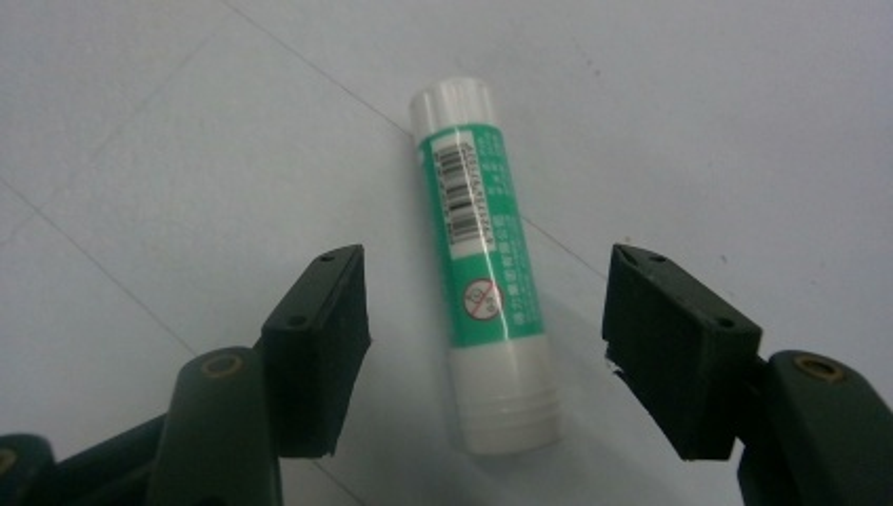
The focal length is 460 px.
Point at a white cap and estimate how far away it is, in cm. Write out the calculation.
Location: (453, 102)
Edges: (411, 115), (490, 98)
Span in pixels = √((490 - 411)² + (115 - 98)²) = 81 px
Real span ≈ 2.2 cm
Depth = focal length × real span / span in pixels = 460 × 2.2 / 81 = 12.5 cm
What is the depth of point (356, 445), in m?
0.133
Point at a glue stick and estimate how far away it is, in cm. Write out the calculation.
Location: (500, 357)
Edges: (455, 78), (515, 453)
Span in pixels = √((515 - 455)² + (453 - 78)²) = 380 px
Real span ≈ 9.9 cm
Depth = focal length × real span / span in pixels = 460 × 9.9 / 380 = 12.0 cm
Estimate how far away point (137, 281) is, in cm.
14.1
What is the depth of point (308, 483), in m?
0.131
